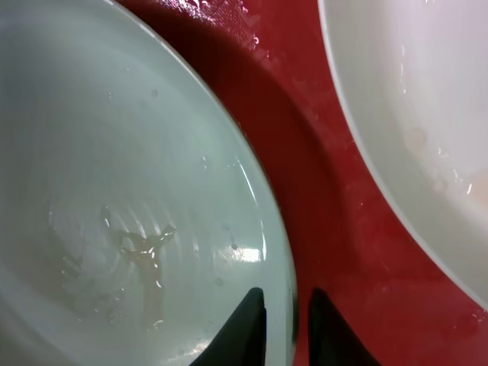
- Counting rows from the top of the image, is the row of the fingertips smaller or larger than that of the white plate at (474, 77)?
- larger
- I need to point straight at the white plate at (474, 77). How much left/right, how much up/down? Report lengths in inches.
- right by 1.8 inches, then up by 2.4 inches
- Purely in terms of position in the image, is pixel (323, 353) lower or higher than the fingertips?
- lower
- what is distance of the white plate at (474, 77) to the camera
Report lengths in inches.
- 3.2 inches
